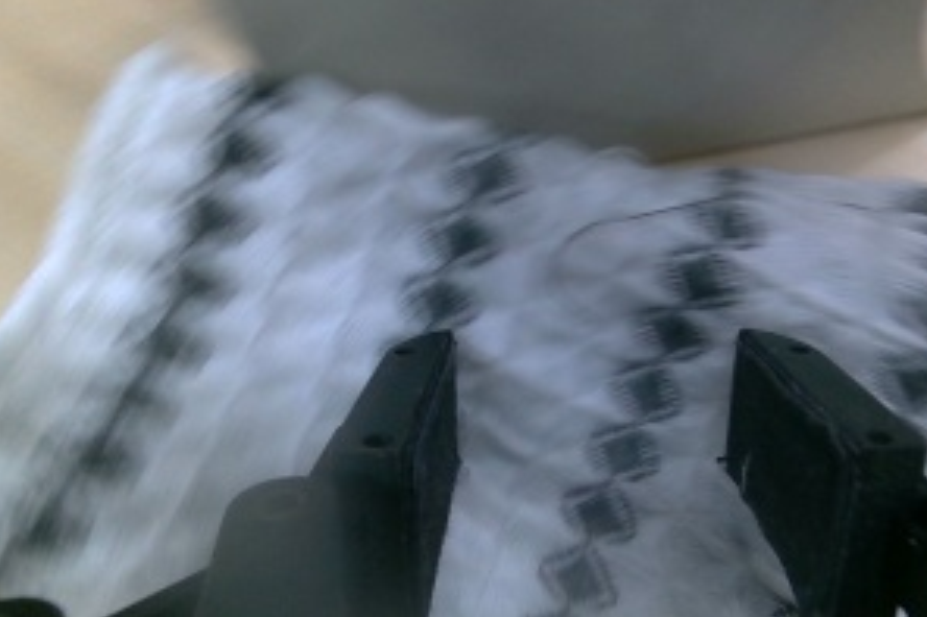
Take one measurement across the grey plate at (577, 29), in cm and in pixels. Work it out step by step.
Physical span ≈ 13.8 cm
Opposite edges: (264, 62), (925, 62)
Span in the image = 925 - 264 = 661 px
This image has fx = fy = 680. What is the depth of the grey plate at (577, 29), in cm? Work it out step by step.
Distance = focal length · physical span / span in the image = 680 · 13.8 / 661 = 14.2 cm
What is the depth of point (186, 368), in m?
0.116
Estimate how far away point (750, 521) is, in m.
0.096
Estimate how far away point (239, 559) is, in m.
0.060
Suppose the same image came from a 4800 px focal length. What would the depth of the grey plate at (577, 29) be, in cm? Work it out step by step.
Distance = focal length · physical span / span in the image = 4800 · 13.8 / 661 = 100.2 cm
